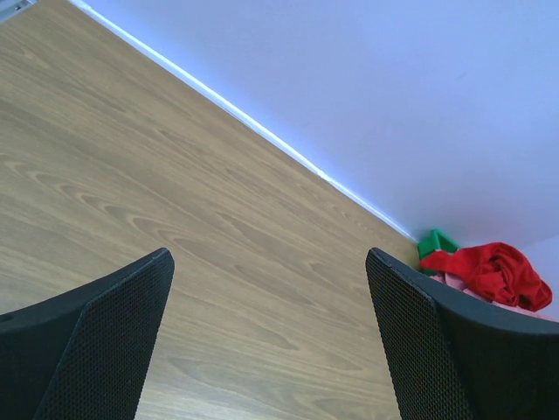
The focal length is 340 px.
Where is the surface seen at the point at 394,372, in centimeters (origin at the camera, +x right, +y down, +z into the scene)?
(3.8, 5.4, 11.5)

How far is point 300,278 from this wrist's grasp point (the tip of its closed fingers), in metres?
0.43

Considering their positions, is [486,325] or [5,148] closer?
[486,325]

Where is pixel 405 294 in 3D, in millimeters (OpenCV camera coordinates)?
(38, 24, 103)

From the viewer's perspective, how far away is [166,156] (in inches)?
20.14

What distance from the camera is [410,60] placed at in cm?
57.7

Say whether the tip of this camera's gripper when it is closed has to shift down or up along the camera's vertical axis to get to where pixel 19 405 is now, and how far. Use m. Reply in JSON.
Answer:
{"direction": "down", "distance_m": 0.019}

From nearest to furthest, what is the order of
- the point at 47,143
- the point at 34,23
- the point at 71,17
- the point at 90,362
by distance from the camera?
the point at 90,362
the point at 47,143
the point at 34,23
the point at 71,17

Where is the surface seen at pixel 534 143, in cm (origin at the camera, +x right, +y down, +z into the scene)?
(49.9, -13.8, 66.7)

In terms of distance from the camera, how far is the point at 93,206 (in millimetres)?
404

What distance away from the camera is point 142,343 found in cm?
11.9

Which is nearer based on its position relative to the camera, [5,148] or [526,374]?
[526,374]

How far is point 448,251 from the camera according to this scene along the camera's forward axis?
0.90 m

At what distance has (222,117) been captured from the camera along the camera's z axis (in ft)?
2.10

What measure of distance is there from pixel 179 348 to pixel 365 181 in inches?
22.00

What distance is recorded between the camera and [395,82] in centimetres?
60.9

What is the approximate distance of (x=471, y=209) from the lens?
0.82 metres

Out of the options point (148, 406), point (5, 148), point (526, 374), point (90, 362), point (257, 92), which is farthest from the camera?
point (257, 92)

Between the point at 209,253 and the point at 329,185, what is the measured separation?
1.244 ft

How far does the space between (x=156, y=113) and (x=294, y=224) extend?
29.7 cm

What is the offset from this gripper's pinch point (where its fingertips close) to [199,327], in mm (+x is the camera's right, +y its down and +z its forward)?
(-94, 119, 266)

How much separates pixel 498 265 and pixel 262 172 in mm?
554

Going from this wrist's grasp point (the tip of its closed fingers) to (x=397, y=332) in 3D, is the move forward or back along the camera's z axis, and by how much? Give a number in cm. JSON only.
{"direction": "back", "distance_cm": 3.8}

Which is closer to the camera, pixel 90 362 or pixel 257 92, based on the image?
pixel 90 362

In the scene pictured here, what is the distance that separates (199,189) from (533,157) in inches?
26.15

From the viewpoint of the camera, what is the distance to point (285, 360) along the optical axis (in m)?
0.47

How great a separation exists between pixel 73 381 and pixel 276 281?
455 millimetres
